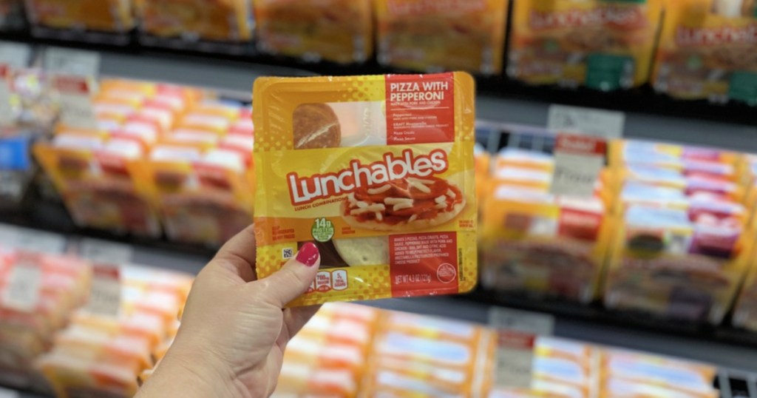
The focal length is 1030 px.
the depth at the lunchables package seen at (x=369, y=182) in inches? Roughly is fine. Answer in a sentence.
That's 31 inches.
